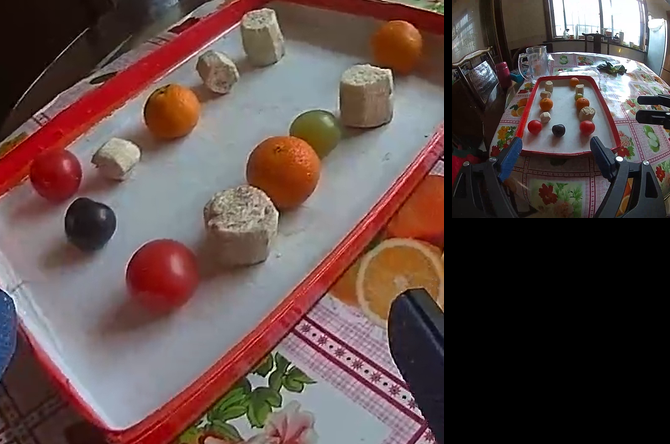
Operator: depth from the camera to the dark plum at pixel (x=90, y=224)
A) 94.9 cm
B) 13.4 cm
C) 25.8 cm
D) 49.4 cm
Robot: C) 25.8 cm
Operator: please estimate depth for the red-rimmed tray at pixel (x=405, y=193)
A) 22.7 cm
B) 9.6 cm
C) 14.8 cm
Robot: A) 22.7 cm
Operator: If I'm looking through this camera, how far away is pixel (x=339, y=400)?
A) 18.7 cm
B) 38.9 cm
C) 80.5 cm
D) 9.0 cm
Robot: A) 18.7 cm
